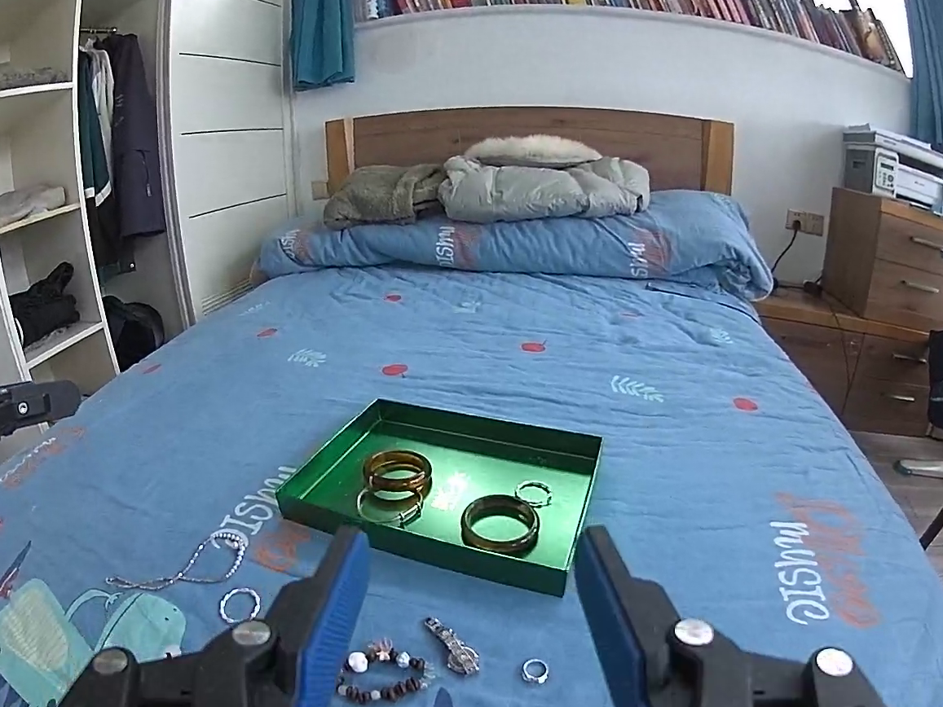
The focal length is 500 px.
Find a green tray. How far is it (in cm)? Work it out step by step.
Location: (477, 457)
Endpoints: (315, 454), (583, 518)
Size in the image = √((583 − 315)² + (518 − 454)²) = 276 px
Actual size ≈ 30.3 cm
Depth = focal length × actual size ÷ size in the image = 500 × 30.3 ÷ 276 = 54.9 cm
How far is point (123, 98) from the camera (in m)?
1.058
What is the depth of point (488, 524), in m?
0.486
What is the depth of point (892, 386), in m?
1.335
